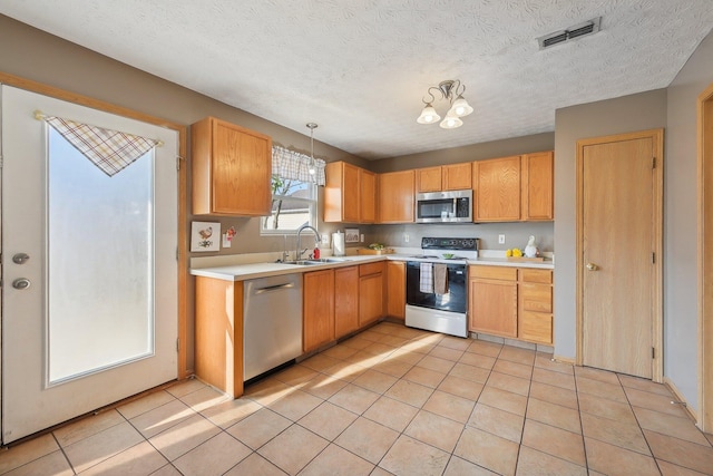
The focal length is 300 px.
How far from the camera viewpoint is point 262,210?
2.69m

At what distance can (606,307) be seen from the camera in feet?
8.45

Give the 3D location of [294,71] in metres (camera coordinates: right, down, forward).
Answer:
(-0.45, -1.22, 2.18)

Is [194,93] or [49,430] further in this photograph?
[194,93]

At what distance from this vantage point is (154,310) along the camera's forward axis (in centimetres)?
222

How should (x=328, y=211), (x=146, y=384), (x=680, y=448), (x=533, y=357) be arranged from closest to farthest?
1. (x=680, y=448)
2. (x=146, y=384)
3. (x=533, y=357)
4. (x=328, y=211)

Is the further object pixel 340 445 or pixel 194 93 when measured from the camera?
pixel 194 93

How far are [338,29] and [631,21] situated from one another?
163cm

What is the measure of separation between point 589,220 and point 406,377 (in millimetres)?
2123

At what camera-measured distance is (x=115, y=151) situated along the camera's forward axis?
1996mm

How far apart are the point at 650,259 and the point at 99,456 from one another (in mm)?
3948

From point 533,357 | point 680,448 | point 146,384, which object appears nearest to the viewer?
point 680,448

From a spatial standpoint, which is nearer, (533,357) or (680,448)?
(680,448)

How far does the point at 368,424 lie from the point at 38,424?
1.92 m

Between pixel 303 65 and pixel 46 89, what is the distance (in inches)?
60.3

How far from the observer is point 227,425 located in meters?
1.85

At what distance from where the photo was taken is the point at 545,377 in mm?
2484

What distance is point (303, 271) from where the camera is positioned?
2705 millimetres

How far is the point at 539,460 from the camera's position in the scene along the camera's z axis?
5.11 feet

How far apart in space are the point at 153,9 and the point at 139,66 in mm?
699

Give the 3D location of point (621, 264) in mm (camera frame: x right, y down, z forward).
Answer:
(2233, 226, 2510)

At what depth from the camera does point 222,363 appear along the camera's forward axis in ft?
7.28

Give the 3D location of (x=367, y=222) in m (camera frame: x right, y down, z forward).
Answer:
(0.15, -0.22, 4.24)
